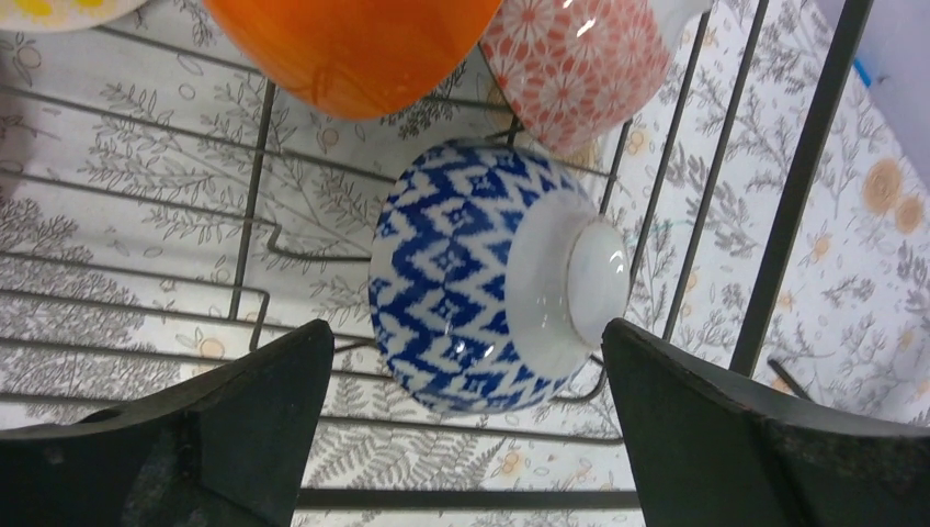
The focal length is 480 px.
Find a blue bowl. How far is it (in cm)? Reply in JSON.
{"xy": [472, 276], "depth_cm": 14.7}
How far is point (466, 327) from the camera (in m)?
0.15
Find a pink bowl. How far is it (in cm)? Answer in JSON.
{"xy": [581, 66], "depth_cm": 14.5}
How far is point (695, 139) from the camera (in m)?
0.29
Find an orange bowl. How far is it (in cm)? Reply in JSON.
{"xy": [352, 49], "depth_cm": 13.6}
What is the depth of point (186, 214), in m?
0.21
